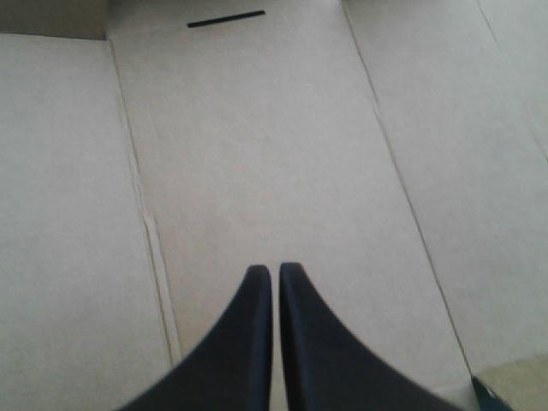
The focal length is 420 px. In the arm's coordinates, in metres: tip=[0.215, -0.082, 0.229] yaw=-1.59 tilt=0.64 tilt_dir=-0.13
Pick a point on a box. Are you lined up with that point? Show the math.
Box: pixel (274, 154)
Where the gripper would land if lowered straight down: (254, 301)
Offset right in the picture: about 0.016 m
Offset up in the picture: about 0.105 m
Picture right, in the arm's axes = (cos(yaw), sin(yaw)) = (cos(-1.59), sin(-1.59)) = (-0.019, -1.000)
Picture up, in the arm's axes = (-sin(yaw), cos(yaw)) = (1.000, -0.019)
Move = offset right * picture right + offset up * picture up = 0.016 * (-0.019, -1.000) + 0.105 * (1.000, -0.019) = (0.105, -0.018) m
Target = tip + move = (0.215, -0.082) + (0.105, -0.018) = (0.320, -0.100) m
Distance to move = sqrt(0.105^2 + (-0.018)^2) = 0.107 m
Lined up (within 0.02 m)? 0.107 >= 0.02, so no
